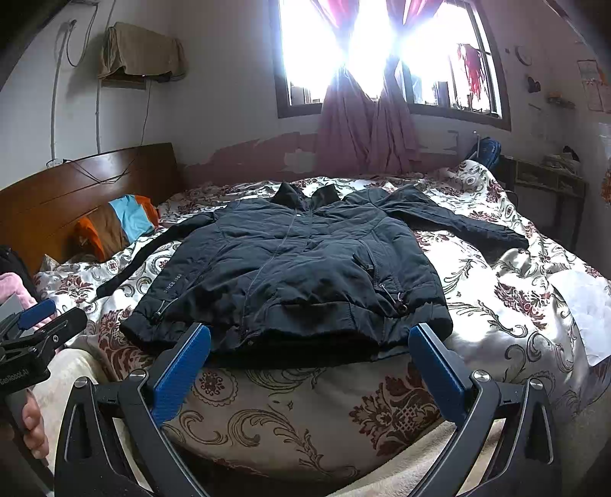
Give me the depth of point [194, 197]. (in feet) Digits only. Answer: 4.6
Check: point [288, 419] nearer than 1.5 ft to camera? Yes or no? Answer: Yes
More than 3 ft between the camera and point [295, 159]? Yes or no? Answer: Yes
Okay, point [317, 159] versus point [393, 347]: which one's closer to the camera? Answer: point [393, 347]
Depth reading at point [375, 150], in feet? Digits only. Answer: 4.4
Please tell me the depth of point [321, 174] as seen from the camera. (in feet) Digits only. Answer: 4.9
